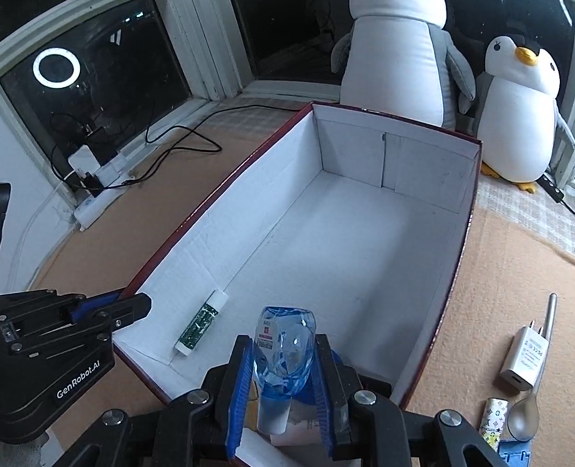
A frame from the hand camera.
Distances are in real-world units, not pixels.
**Work out how far the spot at pixel (384, 371) is from the spot at pixel (461, 121).**
15.7 inches

**I'm checking: the spot at pixel (502, 384) further than 3 inches from the camera? Return a boolean.**
True

**Camera distance of the spot at pixel (124, 217)?**
15.8 inches

**Distance, the spot at pixel (154, 335) to the spot at pixel (487, 269)?**
12.9 inches

**i need the depth for the spot at pixel (516, 207)**
11.2 inches

**Please estimate how far the spot at pixel (516, 207) lies from the spot at pixel (124, 217).**
22.6 inches

**7 inches: is the spot at pixel (461, 121) farther than that from the camera? Return a boolean.**
True

**What's the camera depth reading for the spot at pixel (384, 371)?**
7.9 inches

